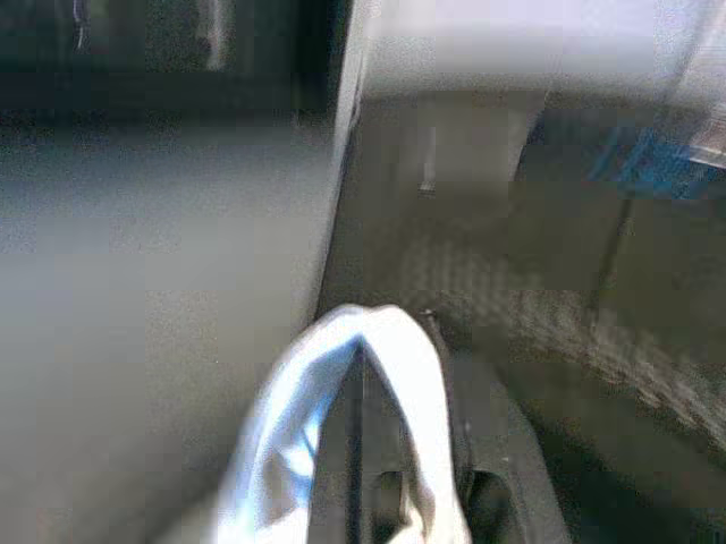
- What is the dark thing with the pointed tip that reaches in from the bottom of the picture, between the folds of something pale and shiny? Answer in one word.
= Gripper
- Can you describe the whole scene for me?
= This is a very blurry view, apparently taken while the camera was moving. Something pale and bluish-white loops over a dark shape at the bottom, with a smooth grey surface on the left and a darker brownish area on the right. A patch of blue and some pale streaks show up in the background, but they are too smeared to identify.
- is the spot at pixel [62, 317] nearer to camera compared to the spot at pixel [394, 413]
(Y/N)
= N
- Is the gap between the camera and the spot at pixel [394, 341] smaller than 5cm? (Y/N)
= N
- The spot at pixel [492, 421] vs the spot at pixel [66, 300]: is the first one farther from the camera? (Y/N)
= N
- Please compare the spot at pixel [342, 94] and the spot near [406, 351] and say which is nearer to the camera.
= spot near [406, 351]
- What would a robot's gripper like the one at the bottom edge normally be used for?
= It is normally used to grasp, hold and move objects.
